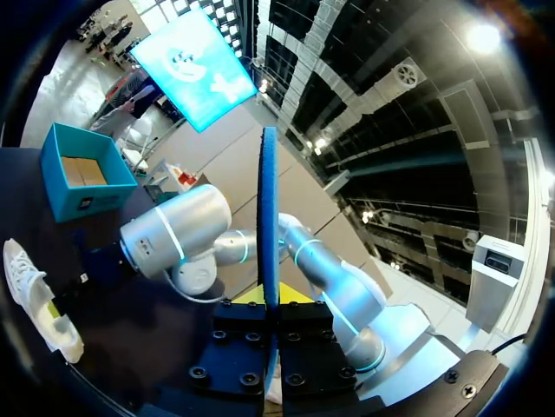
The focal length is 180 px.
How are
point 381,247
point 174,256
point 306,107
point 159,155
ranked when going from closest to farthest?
1. point 174,256
2. point 159,155
3. point 306,107
4. point 381,247

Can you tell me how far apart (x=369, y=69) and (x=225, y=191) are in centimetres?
455.8

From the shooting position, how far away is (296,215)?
2.133 metres

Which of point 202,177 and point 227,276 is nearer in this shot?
point 202,177

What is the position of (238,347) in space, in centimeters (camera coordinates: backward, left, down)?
(-6.2, 1.6, 5.7)

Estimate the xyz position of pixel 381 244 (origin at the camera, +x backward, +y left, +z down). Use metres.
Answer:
(-7.861, -5.149, 1.555)

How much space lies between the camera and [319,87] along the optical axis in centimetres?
517.8

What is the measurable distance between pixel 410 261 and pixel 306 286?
24.724ft

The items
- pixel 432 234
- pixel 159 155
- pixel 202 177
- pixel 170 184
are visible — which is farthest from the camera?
pixel 432 234

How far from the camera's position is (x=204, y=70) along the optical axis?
1039 mm

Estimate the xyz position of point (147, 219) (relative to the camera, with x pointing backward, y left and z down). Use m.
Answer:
(-0.225, 0.191, 0.010)

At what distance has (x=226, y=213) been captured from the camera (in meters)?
0.303

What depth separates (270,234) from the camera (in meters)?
0.085

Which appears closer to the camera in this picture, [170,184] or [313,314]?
[313,314]

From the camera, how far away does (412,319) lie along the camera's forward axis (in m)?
0.340

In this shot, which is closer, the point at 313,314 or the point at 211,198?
the point at 313,314

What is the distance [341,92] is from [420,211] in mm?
4733

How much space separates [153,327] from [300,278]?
1.987 metres

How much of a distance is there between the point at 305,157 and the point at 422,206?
5588 millimetres

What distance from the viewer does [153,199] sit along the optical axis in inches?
65.45

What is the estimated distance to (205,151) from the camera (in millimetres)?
2234

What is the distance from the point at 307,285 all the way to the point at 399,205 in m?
5.829

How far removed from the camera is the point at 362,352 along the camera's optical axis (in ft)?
0.971
